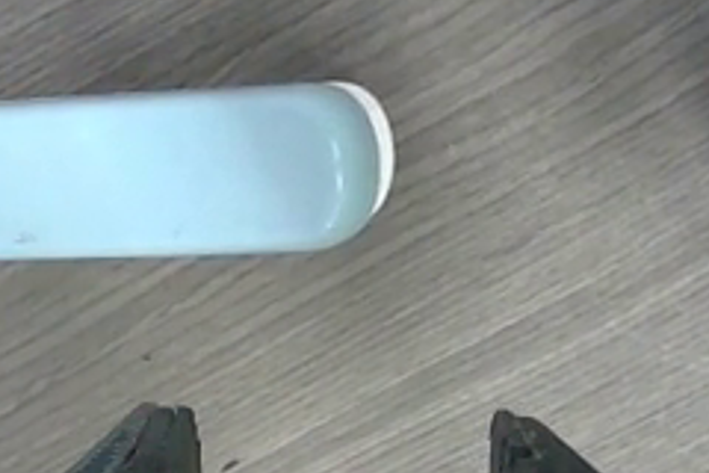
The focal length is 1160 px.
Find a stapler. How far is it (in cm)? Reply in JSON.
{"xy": [110, 175], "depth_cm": 19.7}
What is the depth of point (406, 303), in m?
0.249
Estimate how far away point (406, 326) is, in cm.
25.0
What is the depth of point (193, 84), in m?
0.243
